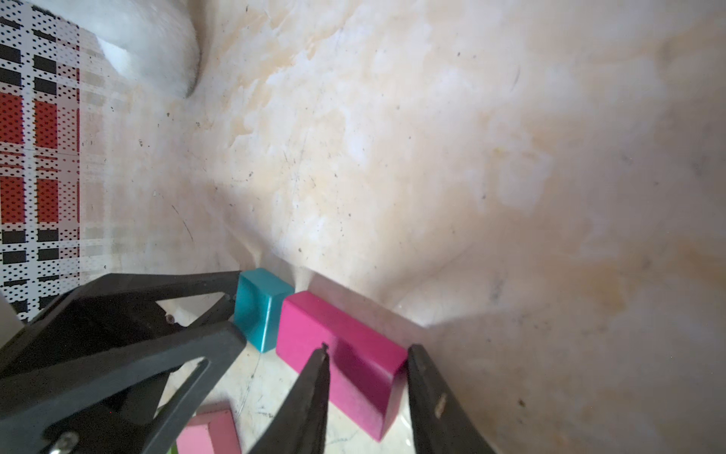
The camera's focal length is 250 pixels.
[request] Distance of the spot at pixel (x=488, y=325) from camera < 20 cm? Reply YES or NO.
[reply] YES
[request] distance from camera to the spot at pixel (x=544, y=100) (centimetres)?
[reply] around 7.5 cm
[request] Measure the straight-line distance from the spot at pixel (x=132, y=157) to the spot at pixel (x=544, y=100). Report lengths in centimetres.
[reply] around 36.4 cm
